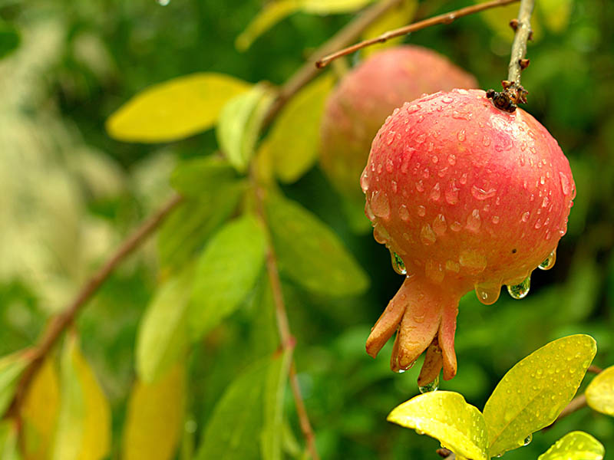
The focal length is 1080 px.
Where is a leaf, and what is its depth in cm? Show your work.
Location: (174, 109)
Edge pixels: (108, 132), (246, 83)
Span in pixels = √((246 − 108)² + (132 − 83)²) = 146 px
Real span ≈ 6.1 cm
Distance from the camera = focal length × real span ÷ span in pixels = 1080 × 6.1 ÷ 146 = 45.1 cm
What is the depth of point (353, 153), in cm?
40.1
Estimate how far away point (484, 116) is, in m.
0.278
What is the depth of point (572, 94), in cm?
56.4
